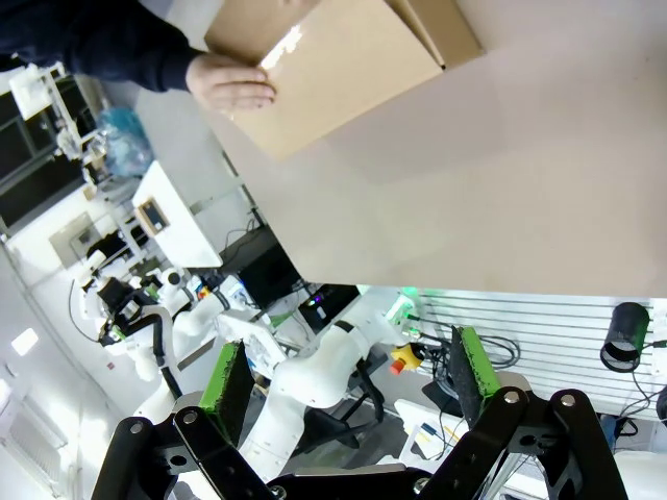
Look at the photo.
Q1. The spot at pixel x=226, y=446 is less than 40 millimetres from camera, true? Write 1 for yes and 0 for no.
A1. 0

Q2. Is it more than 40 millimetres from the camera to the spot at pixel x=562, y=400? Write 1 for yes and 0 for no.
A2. 1

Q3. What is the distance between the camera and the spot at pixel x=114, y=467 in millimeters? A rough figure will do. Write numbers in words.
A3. seventy-six millimetres

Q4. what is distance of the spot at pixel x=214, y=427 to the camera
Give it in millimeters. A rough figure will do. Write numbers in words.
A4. ninety-two millimetres

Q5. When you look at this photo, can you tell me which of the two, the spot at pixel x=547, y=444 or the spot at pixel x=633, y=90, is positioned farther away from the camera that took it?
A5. the spot at pixel x=633, y=90

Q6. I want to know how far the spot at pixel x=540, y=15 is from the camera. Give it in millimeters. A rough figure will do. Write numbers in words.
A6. two hundred eighty-six millimetres

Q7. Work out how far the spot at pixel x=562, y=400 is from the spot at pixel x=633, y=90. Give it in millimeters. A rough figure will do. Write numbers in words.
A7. three hundred fifty-one millimetres

